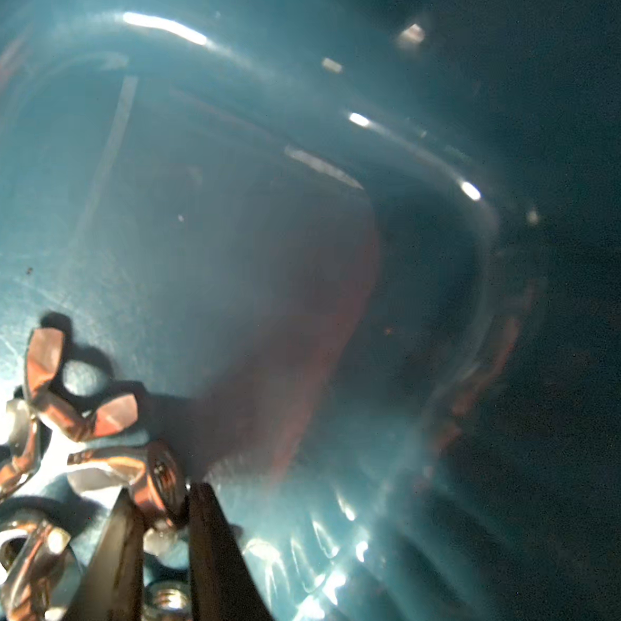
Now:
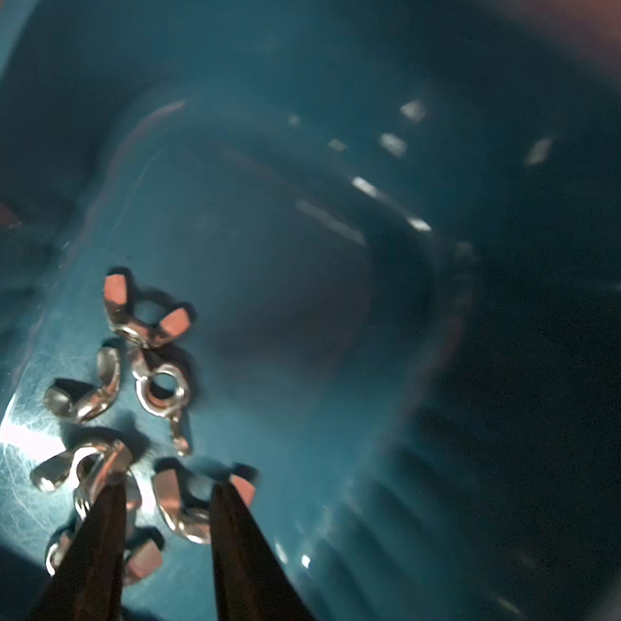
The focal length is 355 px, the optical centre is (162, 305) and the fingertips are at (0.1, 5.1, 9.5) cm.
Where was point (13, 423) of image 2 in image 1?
out of view
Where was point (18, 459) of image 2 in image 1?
out of view
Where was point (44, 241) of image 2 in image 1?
out of view
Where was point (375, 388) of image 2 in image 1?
[395, 415]
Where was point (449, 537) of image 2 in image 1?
out of view
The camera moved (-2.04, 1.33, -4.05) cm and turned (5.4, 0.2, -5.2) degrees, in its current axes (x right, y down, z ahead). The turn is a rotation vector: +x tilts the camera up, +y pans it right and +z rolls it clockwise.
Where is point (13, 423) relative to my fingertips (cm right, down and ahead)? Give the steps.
In image 1: out of view, so can't triangulate
Estimated depth ≈ 13.6 cm
Right of the camera ≈ -5.7 cm
Down from the camera ≈ 4.2 cm
Offset = (right, down, depth) - fingertips = (-5.7, 4.2, 13.6) - (0.1, 5.1, 9.5) = (-5.8, -0.9, 4.1) cm
Would closing now pinch that exact spot? no
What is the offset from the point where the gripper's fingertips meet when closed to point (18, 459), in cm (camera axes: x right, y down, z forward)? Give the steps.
In image 1: out of view, so can't triangulate
Estimated depth ≈ 13.9 cm
Right of the camera ≈ -5.6 cm
Down from the camera ≈ 5.6 cm
Offset = (right, down, depth) - fingertips = (-5.6, 5.6, 13.9) - (0.1, 5.1, 9.5) = (-5.7, 0.5, 4.4) cm
Would closing now pinch that exact spot? no
